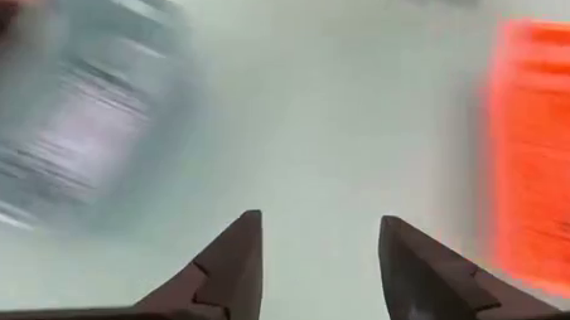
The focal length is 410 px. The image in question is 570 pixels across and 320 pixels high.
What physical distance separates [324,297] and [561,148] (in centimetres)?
17.7

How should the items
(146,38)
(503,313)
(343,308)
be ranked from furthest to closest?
(146,38) → (343,308) → (503,313)

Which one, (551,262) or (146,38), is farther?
(146,38)

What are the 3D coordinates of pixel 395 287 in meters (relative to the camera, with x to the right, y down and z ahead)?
(0.024, 0.028, 0.089)

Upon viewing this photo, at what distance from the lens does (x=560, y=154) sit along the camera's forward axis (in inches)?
10.05

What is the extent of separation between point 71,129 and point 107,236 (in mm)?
77

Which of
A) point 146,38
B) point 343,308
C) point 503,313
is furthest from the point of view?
point 146,38

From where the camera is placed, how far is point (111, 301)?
23.9 centimetres

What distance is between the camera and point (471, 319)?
2.39 inches

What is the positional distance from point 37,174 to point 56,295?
0.255 ft

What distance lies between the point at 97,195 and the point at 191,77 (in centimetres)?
10.4

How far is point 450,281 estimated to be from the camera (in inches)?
2.70

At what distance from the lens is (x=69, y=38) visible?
0.280m

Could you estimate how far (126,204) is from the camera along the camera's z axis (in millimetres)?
260

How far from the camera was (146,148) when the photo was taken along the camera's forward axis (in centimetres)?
26.8

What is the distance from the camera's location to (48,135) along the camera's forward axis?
0.269 m

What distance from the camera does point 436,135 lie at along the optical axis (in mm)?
271

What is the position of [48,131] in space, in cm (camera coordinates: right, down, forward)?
(-15.9, -1.9, 27.0)

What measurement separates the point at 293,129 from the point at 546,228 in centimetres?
16.5

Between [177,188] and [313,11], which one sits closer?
[177,188]

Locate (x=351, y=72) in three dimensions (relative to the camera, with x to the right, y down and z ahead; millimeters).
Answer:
(47, -62, 291)

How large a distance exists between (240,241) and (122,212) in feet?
0.649
